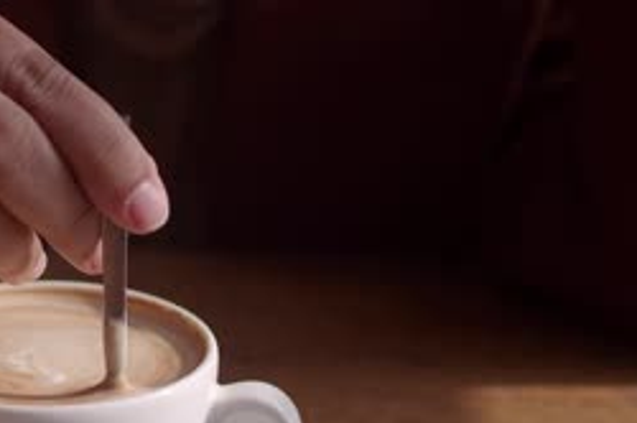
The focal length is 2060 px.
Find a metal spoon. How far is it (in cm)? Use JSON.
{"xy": [115, 304], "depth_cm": 59.5}
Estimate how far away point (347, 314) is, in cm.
78.9
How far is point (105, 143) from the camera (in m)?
0.565
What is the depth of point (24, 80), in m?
0.579
